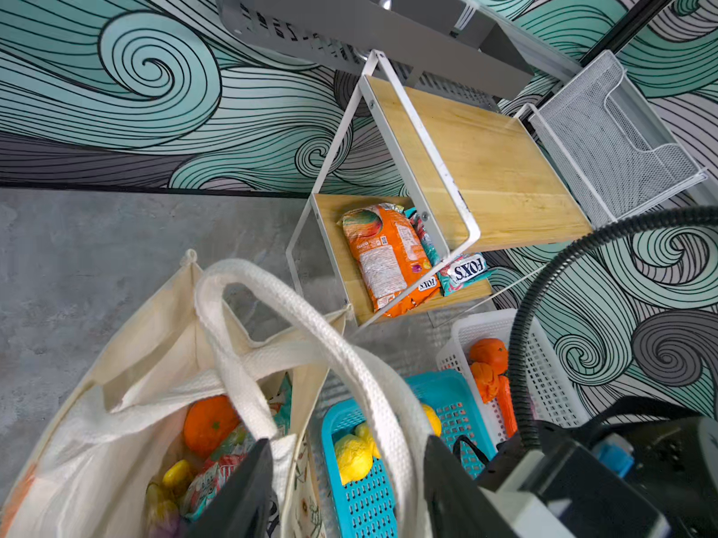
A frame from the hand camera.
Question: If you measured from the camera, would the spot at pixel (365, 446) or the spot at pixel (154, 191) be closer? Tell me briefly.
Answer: That would be the spot at pixel (365, 446).

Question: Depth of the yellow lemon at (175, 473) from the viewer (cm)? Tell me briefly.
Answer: 29.0 centimetres from the camera.

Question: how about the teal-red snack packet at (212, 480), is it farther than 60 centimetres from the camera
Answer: nope

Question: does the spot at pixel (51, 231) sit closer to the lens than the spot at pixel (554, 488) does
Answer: nope

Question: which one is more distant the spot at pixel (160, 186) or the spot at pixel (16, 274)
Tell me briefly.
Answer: The spot at pixel (160, 186) lies farther out.

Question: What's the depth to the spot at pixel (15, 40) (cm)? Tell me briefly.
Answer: Estimated at 32.2 centimetres.

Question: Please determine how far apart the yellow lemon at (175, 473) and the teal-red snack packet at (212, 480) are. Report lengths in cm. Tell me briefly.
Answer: About 5.7 centimetres, straight-line.

